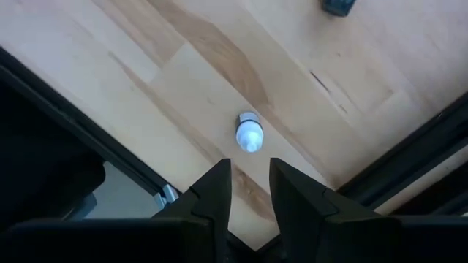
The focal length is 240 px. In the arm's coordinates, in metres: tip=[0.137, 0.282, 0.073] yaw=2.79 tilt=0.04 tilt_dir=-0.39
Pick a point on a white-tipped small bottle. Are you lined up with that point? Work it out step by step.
White-tipped small bottle: at (248, 133)
Going straight down, the gripper lands at: (251, 132)
Error right in the image ~ -0.001 m
Error up in the image ~ 0.001 m
Image right, in the arm's axes = (cos(yaw), sin(yaw)) = (cos(2.79), sin(2.79)) = (-0.939, 0.344)
Image up, in the arm's axes = (-sin(yaw), cos(yaw)) = (-0.344, -0.939)
Move = error right * image right + error up * image up = -0.001 * (-0.939, 0.344) + 0.001 * (-0.344, -0.939) = (0.001, -0.001) m
New position = tip + move = (0.137, 0.282) + (0.001, -0.001) = (0.138, 0.281) m
Length of the move = sqrt(0.001**2 + (-0.001)**2) = 0.001 m
Lined up (within 0.02 m)? 0.001 < 0.02, so yes
